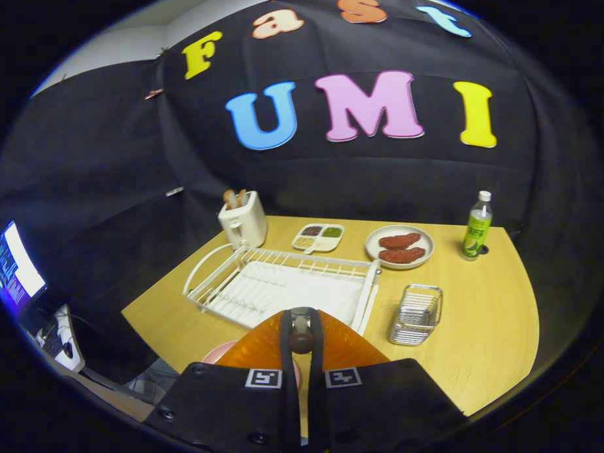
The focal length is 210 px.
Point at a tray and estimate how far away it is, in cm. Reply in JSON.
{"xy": [318, 237], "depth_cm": 72.1}
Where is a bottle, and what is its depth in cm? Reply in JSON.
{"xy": [477, 226], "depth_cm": 41.3}
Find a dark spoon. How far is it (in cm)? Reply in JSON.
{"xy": [301, 335], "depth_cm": 9.8}
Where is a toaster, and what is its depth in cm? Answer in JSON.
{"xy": [242, 220], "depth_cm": 66.1}
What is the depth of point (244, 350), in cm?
8.5
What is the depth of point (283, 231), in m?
0.82
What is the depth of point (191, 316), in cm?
46.2
